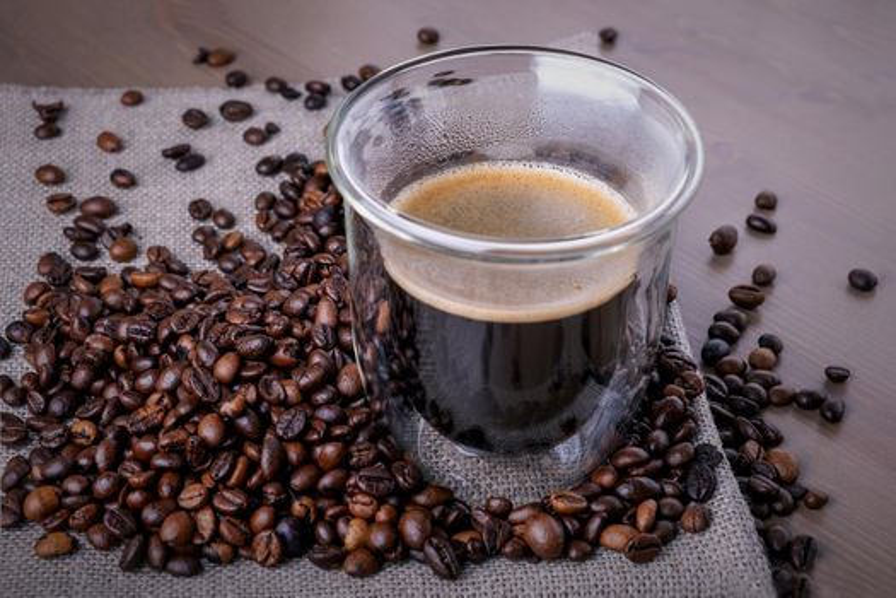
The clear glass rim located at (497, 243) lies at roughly 35.9 cm from the camera.
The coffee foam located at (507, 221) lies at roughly 40.5 cm from the camera.
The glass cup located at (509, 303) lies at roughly 37.8 cm from the camera.
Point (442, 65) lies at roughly 42.1 cm from the camera.
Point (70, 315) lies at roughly 45.7 cm from the camera.
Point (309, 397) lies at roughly 42.5 cm from the camera.
